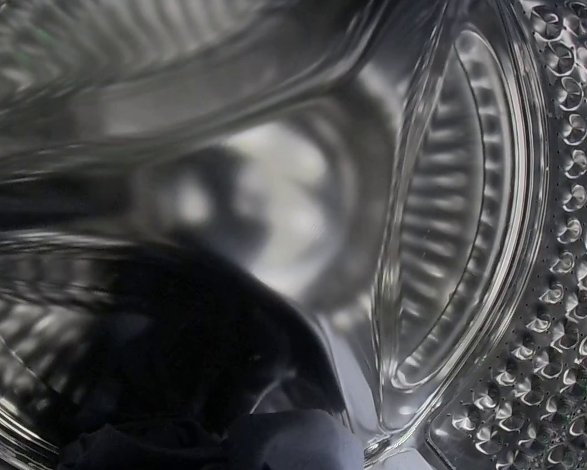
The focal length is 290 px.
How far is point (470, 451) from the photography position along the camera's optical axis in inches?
7.84

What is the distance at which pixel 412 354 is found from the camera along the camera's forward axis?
8.99 inches

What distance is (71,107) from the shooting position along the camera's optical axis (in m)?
0.098

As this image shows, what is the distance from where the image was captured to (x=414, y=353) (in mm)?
230

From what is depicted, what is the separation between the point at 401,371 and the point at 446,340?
5.5cm

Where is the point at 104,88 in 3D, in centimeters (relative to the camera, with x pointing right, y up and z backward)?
(-7.2, 6.5, -10.0)

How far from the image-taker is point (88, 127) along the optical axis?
0.101m

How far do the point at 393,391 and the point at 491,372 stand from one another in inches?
4.22

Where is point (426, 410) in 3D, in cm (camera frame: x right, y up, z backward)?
(13.8, -16.0, -24.3)

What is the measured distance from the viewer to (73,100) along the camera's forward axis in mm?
98

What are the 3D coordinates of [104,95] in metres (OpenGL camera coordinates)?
(-0.072, 0.061, -0.101)

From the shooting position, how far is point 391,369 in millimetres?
211

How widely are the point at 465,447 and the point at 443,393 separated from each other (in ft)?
0.185

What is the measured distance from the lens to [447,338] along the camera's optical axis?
0.796ft

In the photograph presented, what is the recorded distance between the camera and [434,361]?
24.1 cm
